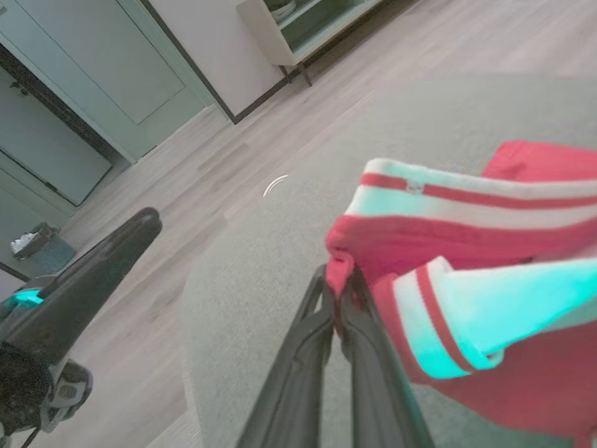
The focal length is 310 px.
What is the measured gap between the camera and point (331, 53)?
2.100 metres

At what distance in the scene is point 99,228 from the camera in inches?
90.06

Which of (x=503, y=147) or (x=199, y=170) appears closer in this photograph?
(x=503, y=147)

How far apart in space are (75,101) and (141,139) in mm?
500

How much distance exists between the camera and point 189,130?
2.704 meters

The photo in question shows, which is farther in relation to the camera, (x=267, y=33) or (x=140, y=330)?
(x=267, y=33)

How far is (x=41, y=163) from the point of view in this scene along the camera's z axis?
2691 mm

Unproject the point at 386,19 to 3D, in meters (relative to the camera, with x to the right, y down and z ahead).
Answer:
(0.567, -1.314, 1.998)

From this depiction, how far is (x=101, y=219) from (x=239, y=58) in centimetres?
151.4

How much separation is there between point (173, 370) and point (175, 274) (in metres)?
0.449

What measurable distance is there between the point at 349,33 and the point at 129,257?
2.454m

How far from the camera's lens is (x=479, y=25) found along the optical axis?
50.32 inches

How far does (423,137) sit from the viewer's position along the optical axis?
12.71 inches

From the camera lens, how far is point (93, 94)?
8.441 feet

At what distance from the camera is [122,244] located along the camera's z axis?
0.155 metres

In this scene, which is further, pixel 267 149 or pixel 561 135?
pixel 267 149

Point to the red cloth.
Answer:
(527, 249)

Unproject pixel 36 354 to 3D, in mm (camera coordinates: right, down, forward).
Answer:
(-112, 56, 135)
